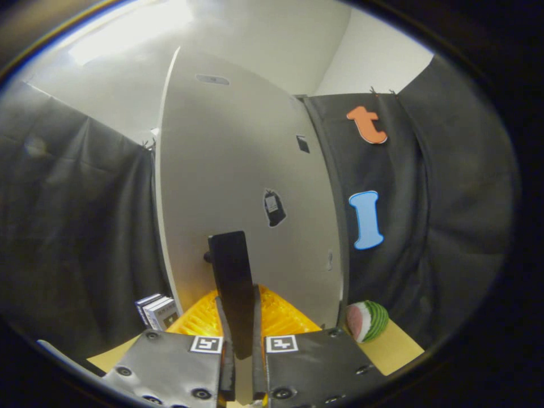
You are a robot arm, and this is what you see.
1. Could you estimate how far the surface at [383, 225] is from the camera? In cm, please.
74.1
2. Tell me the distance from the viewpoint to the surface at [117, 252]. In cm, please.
61.1
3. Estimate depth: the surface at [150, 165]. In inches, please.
38.5
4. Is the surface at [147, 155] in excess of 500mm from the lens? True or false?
true
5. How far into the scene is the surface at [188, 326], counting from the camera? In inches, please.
3.0
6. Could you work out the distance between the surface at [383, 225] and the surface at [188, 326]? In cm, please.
87.4
